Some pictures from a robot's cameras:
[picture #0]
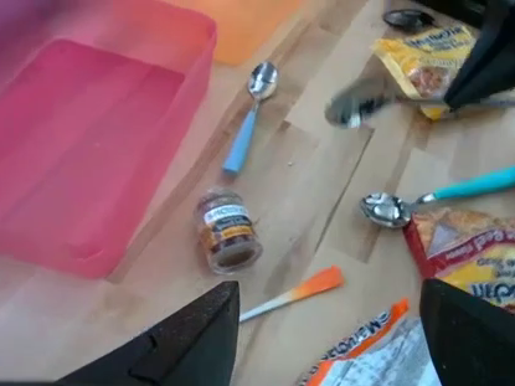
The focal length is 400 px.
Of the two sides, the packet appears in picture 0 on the right.
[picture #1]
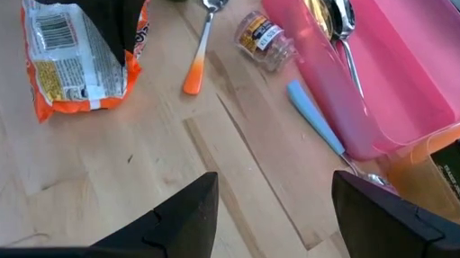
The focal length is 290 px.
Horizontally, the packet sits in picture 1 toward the left.
